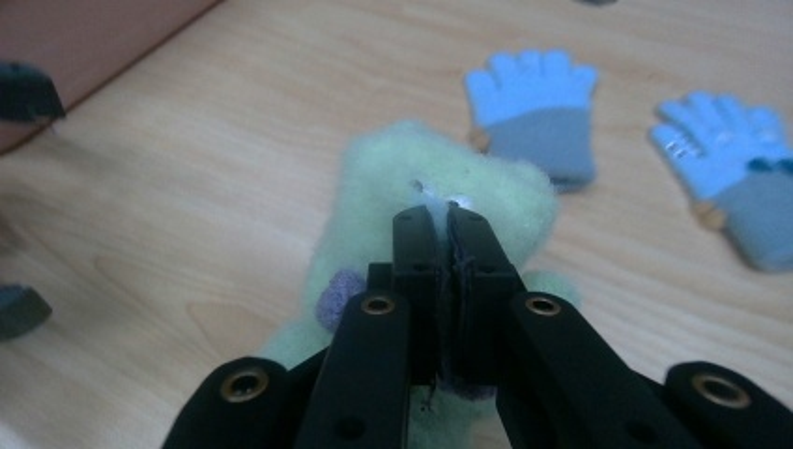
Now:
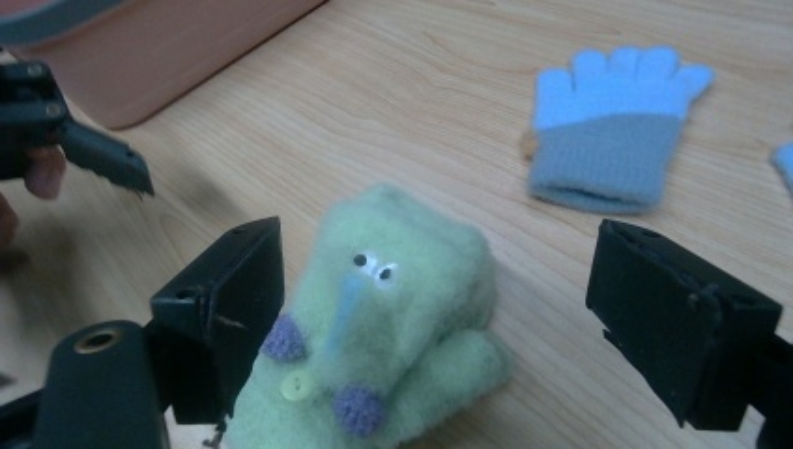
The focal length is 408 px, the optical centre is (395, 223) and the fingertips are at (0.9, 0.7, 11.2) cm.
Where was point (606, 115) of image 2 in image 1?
[535, 110]
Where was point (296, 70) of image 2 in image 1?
[212, 76]
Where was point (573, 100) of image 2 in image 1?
[503, 98]
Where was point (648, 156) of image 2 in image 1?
[577, 142]
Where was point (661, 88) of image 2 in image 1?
[565, 85]
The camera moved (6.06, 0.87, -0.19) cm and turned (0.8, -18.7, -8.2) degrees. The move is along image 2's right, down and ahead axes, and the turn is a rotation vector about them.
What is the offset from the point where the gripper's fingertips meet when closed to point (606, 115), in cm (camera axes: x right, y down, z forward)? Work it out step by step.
Match in image 1: (535, 110)
Lens distortion: small
With the camera's turn undone = (535, 110) rotated by (-0.8, 18.7, 8.2) degrees = (727, 130)
Shift in x = 727 - 606 = 121 px
Pixels from centre = 727 - 395 = 332 px
Depth = (focal length * move right - pixels from centre * move ahead) / shift = (408 * 6.06 - 332 * (-0.19)) / 121 = (2472.48 - (-63.08)) / 121 = 2535.56 / 121 = 21.0 cm
Right of the camera = (x - centre x) * depth / focal length = (606 - 395) * 21.0 / 408 = 10.9 cm
Down from the camera = (y - centre y) * depth / focal length = (115 - 223) * 21.0 / 408 = -5.6 cm
From the fingertips = (right, down, depth) - fingertips = (10.9, -5.6, 21.0) - (0.9, 0.7, 11.2) = (10.0, -6.3, 9.8) cm
Between the fingers? no
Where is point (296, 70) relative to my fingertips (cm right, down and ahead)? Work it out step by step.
Match in image 1: (212, 76)
Lens distortion: small
With the camera's turn undone = (212, 76) rotated by (-0.8, 18.7, 8.2) degrees = (376, 80)
Shift in x = 376 - 296 = 80 px
Pixels from centre = 376 - 395 = -19 px
Depth = (focal length * move right - pixels from centre * move ahead) / shift = (408 * 6.06 - (-19) * (-0.19)) / 80 = (2472.48 - 3.61) / 80 = 2468.87 / 80 = 30.9 cm
Right of the camera: about -7.6 cm
Down from the camera: about -11.7 cm
From the fingertips = (right, down, depth) - fingertips = (-7.6, -11.7, 30.9) - (0.9, 0.7, 11.2) = (-8.5, -12.4, 19.7) cm
Between the fingers? no
